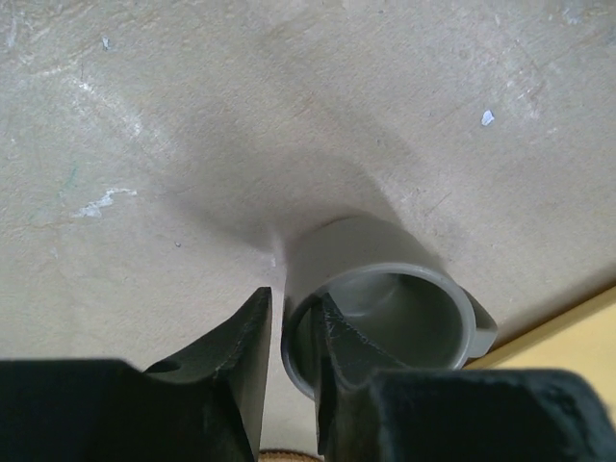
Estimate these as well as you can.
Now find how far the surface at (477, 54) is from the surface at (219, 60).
9.6 centimetres
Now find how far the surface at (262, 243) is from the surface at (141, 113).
7.0 centimetres
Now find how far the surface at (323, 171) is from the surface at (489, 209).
7.8 centimetres
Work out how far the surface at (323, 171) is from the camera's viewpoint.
Its depth is about 15.5 centimetres.
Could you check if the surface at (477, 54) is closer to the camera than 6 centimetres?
No
